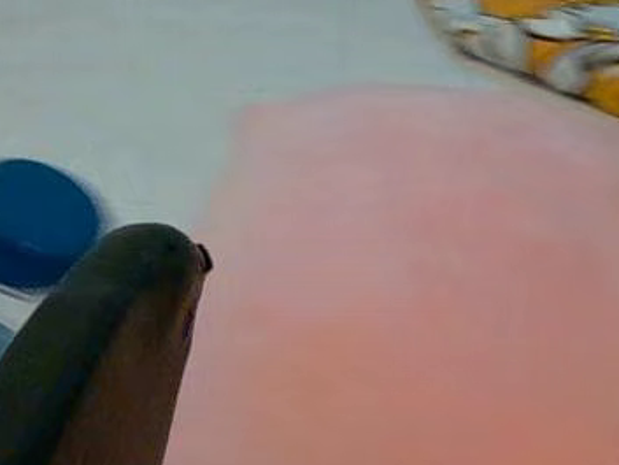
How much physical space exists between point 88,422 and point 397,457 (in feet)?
0.334

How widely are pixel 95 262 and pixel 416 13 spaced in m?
0.873

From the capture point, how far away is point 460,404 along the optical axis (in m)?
0.166

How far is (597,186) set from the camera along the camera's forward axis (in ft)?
0.794

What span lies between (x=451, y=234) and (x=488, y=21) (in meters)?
0.701

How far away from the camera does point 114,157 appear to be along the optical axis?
557 millimetres

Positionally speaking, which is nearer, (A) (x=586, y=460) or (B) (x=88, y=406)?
(B) (x=88, y=406)

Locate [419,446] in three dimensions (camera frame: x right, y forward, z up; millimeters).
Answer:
(24, 159, -47)

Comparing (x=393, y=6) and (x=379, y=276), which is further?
(x=393, y=6)

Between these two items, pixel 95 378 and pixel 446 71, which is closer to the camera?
pixel 95 378

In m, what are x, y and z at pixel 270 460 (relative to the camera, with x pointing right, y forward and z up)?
(-0.008, 0.159, -0.049)

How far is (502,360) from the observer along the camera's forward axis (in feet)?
0.575

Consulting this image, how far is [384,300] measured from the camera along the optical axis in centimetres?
18.9

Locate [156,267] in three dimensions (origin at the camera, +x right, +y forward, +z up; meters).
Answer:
(-0.019, 0.091, -0.004)

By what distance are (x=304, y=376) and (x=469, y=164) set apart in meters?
0.108

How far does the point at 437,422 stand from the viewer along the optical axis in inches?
6.41

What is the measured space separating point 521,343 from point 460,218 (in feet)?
0.160

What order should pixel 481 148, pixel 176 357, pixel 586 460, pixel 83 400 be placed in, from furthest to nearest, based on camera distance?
pixel 481 148, pixel 586 460, pixel 176 357, pixel 83 400

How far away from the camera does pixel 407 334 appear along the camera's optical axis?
18.1 centimetres

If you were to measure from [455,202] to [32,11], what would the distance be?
0.778 metres

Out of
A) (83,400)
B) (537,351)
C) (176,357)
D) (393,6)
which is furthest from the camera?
(393,6)

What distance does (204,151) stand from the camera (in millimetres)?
569

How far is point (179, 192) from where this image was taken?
0.515 m
